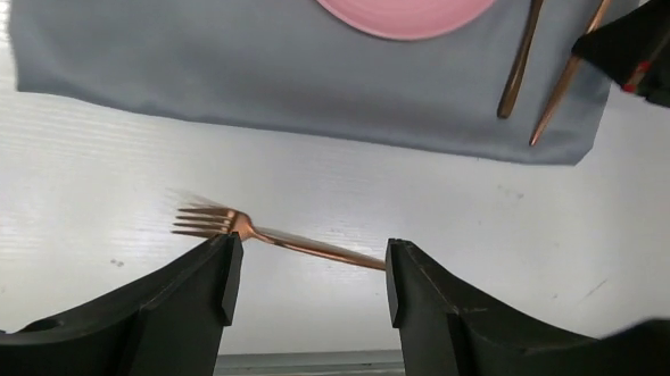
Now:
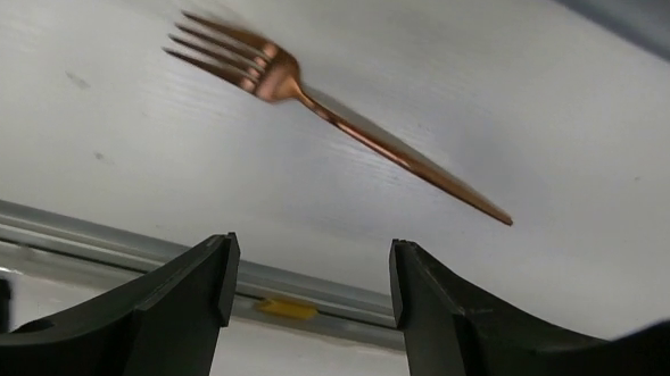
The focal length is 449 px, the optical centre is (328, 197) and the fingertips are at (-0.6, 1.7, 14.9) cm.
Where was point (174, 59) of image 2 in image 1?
[176, 235]
